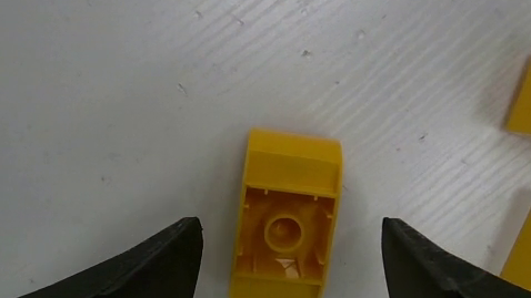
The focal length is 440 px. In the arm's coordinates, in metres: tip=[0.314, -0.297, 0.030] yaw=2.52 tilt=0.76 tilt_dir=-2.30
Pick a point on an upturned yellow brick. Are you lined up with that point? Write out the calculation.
Upturned yellow brick: at (282, 232)
Spot straight below the gripper: (288, 227)
Error right in the image ≈ -0.002 m
Error up in the image ≈ 0.000 m
Image right, in the arm's axes = (cos(yaw), sin(yaw)) = (cos(2.52), sin(2.52)) = (-0.813, 0.582)
Image up, in the arm's axes = (-sin(yaw), cos(yaw)) = (-0.582, -0.813)
Move = error right * image right + error up * image up = -0.002 * (-0.813, 0.582) + 0.000 * (-0.582, -0.813) = (0.002, -0.001) m
Target = tip + move = (0.314, -0.297) + (0.002, -0.001) = (0.316, -0.298) m
Distance to move = sqrt(0.002^2 + (-0.001)^2) = 0.002 m
Lined up (within 0.02 m)? 0.002 < 0.02, so yes
